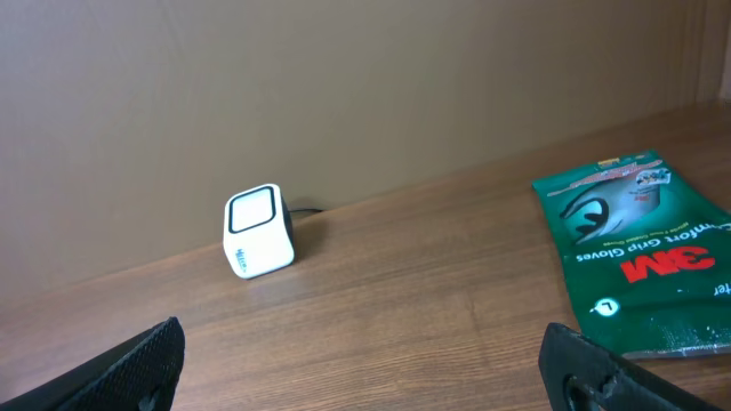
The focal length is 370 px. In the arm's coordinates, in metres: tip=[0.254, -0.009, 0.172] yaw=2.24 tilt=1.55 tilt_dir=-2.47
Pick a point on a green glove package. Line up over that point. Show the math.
Green glove package: at (641, 233)
Spot straight below the gripper: below the image
Gap right in the image ≈ 0.217 m
Gap up in the image ≈ 0.225 m
Image right, in the arm's axes = (cos(yaw), sin(yaw)) = (cos(2.24), sin(2.24)) = (-0.620, 0.784)
Image up, in the arm's axes = (-sin(yaw), cos(yaw)) = (-0.784, -0.620)
Move = gap right × image right + gap up × image up = 0.217 × (-0.620, 0.784) + 0.225 × (-0.784, -0.620) = (-0.311, 0.031) m
New position = tip + move = (0.254, -0.009) + (-0.311, 0.031) = (-0.057, 0.022) m
Distance to move = √((-0.311)² + 0.031²) = 0.313 m
Lined up before the move (within 0.02 m)? 0.313 ≥ 0.02, so no
